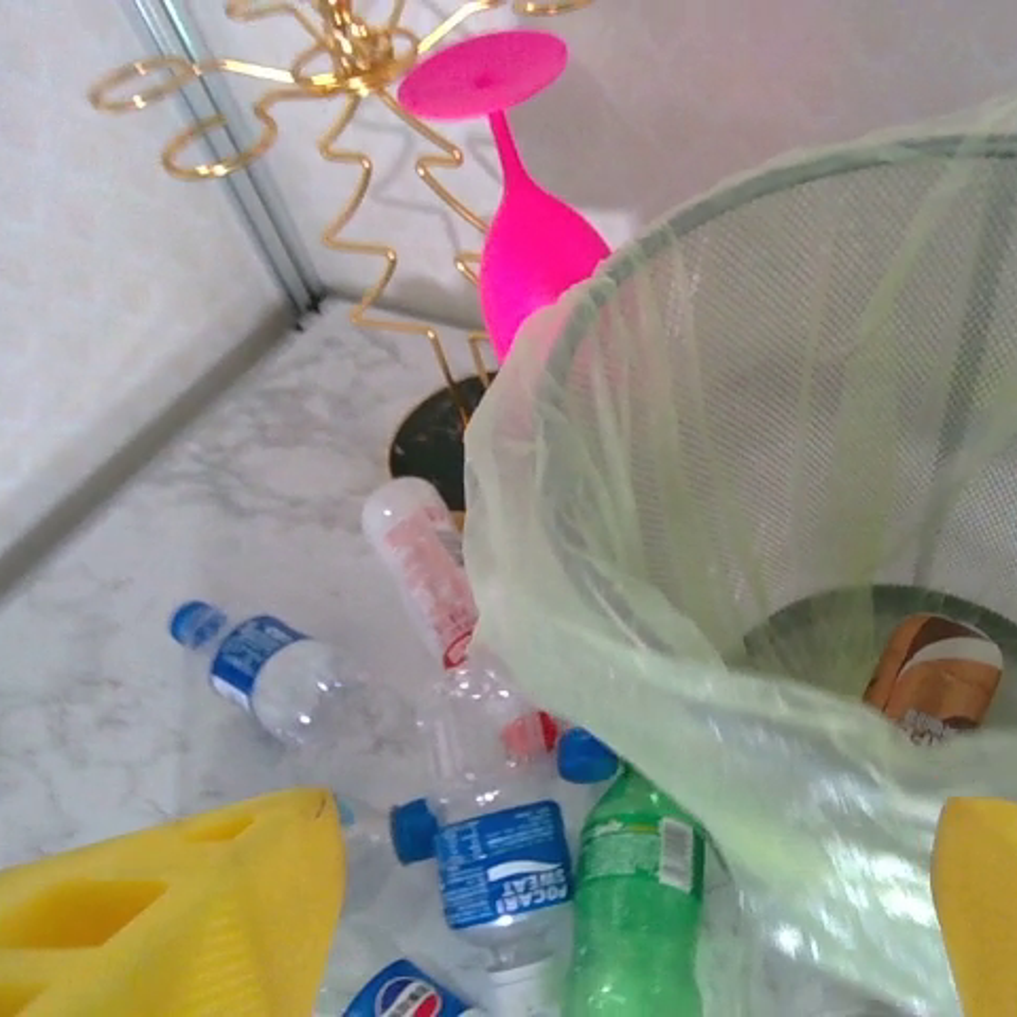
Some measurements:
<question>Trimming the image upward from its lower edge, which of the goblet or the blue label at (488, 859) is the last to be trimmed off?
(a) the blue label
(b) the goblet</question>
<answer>b</answer>
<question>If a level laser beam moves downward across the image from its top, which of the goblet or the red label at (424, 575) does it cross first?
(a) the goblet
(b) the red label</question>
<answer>a</answer>
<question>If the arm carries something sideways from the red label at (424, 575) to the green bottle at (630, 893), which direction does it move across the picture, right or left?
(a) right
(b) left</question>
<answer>a</answer>
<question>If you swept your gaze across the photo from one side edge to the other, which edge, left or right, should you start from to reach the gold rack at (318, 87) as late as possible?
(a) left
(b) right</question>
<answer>b</answer>
